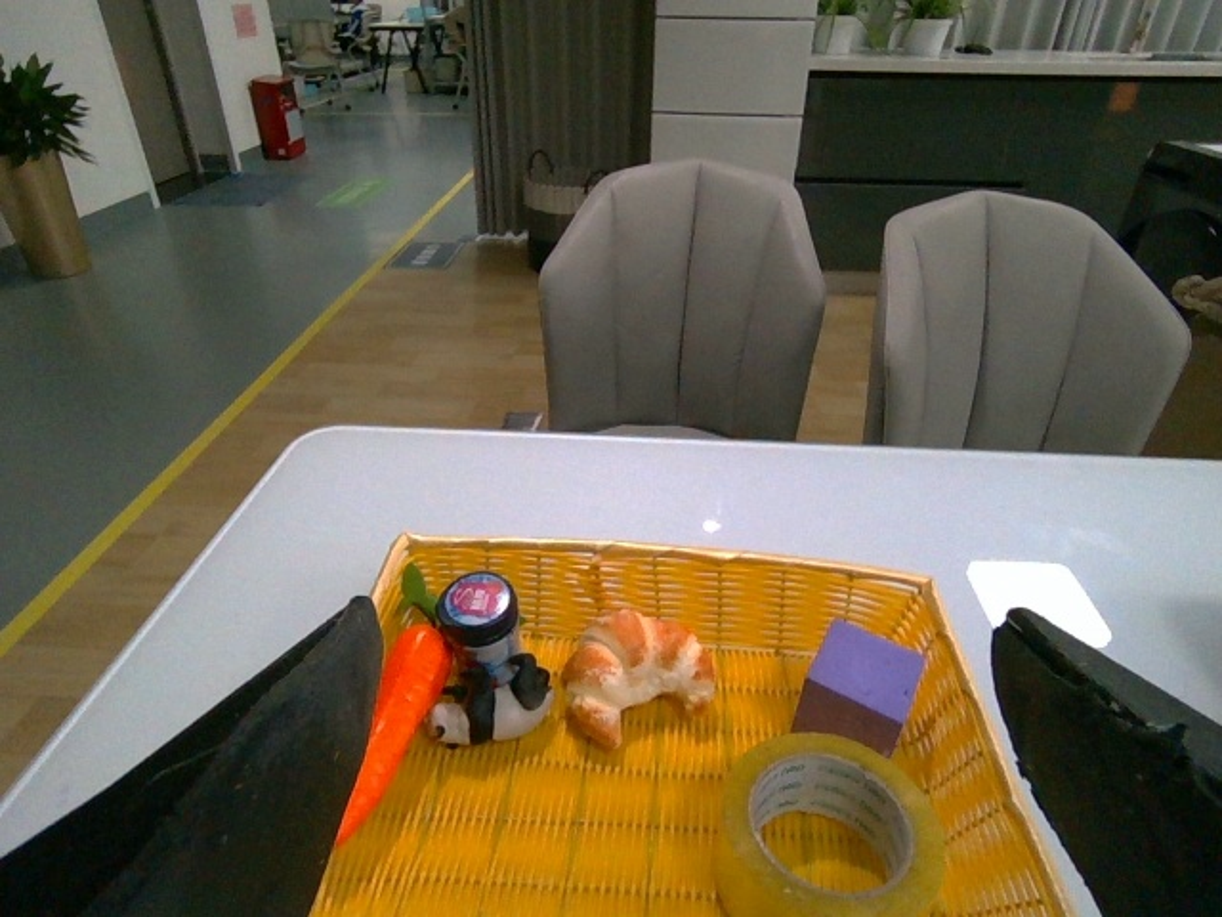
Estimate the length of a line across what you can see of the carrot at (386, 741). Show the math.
Actual span: about 12.6 cm
Endpoints: (345, 840), (434, 627)
Span in the image = sqrt((434 - 345)^2 + (840 - 627)^2) = 231 px
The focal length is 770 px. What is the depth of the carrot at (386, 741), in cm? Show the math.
Distance = focal length * actual span / span in the image = 770 * 12.6 / 231 = 42.0 cm
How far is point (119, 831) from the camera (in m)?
0.062
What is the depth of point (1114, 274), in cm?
96.9
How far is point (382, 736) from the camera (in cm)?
42.2
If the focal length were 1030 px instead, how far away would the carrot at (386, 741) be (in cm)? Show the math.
Distance = focal length * actual span / span in the image = 1030 * 12.6 / 231 = 56.2 cm
